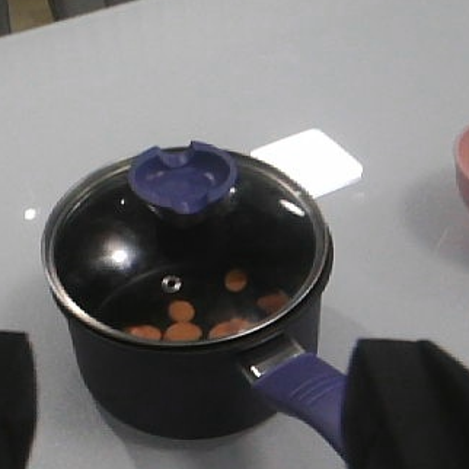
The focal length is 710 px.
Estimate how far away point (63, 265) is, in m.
0.41
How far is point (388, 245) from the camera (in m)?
0.54
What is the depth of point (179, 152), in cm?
41.8
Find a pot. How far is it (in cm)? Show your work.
Position in the image: (140, 274)
Endpoints: (150, 149), (249, 426)
Span in the image = √((249 − 150)² + (426 − 149)²) = 294 px
True span ≈ 17.1 cm
Distance = focal length × true span / span in the image = 710 × 17.1 / 294 = 41.3 cm
